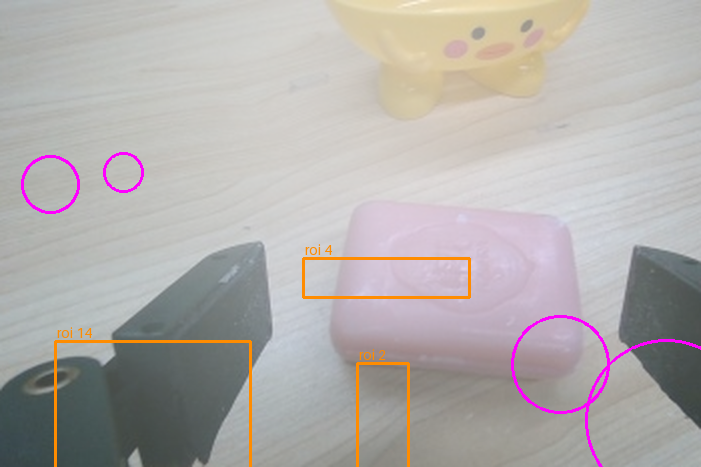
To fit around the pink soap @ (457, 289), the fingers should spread five centimetres.
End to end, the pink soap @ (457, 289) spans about seven centimetres.
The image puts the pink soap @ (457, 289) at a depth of thirteen centimetres.
